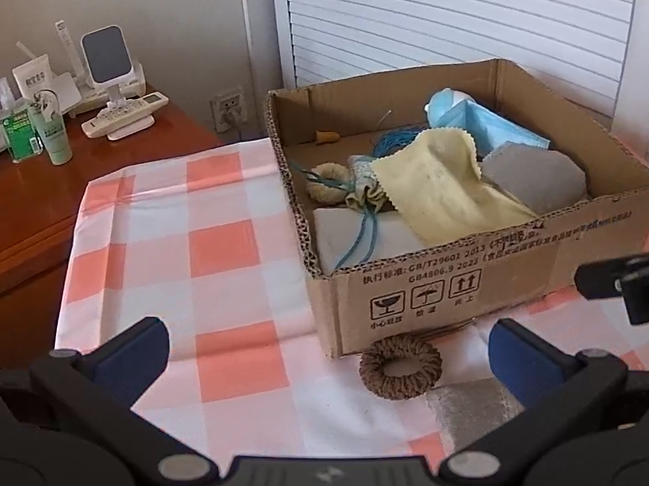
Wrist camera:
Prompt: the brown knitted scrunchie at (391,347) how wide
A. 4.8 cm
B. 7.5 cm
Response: A

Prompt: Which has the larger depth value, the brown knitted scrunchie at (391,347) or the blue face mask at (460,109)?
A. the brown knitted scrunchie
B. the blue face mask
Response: B

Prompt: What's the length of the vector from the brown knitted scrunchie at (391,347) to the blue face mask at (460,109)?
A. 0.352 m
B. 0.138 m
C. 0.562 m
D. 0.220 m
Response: D

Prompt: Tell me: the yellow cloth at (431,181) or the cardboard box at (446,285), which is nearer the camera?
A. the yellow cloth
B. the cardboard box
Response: B

